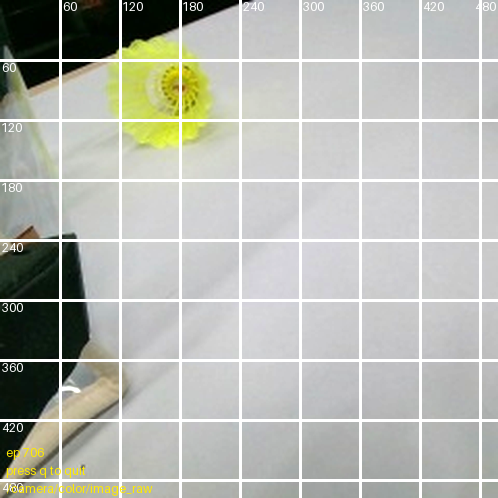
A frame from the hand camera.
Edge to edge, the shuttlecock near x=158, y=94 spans 2.5in.
